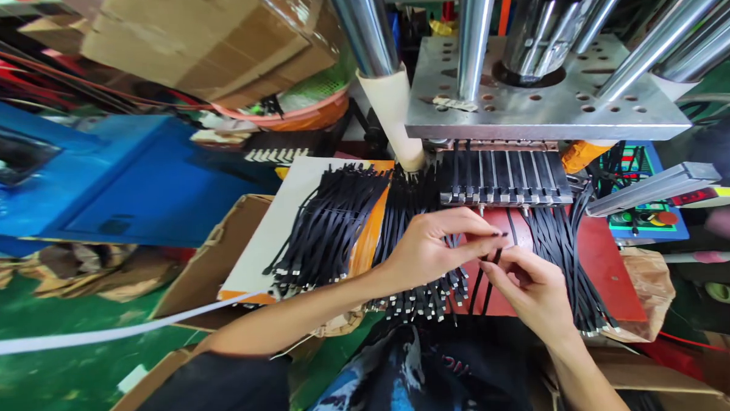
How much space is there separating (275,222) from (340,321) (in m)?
0.77

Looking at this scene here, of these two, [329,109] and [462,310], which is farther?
[329,109]

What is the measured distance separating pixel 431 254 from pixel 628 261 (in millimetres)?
848

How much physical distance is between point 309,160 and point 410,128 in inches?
15.45

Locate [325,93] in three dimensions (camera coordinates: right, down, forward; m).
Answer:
(-0.095, -0.398, 0.584)

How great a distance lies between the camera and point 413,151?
0.36 metres

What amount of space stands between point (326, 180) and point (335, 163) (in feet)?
0.24

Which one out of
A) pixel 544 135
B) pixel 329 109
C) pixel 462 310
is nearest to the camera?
pixel 544 135

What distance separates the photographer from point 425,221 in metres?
0.16

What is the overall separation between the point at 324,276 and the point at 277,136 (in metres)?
0.57

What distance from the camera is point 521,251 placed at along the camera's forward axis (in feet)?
0.55

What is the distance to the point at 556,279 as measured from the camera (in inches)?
5.47

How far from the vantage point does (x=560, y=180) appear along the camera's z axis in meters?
0.21

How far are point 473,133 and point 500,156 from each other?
154mm

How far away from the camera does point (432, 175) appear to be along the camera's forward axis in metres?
0.41

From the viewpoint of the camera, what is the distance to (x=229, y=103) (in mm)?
641

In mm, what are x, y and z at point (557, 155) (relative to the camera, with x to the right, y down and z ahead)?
(319, -117, 234)

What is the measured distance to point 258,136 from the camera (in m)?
0.72

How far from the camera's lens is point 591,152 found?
0.22 meters

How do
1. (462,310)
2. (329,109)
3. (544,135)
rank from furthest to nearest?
1. (329,109)
2. (462,310)
3. (544,135)

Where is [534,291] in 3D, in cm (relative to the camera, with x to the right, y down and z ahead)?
(16.3, 11.8, 14.7)
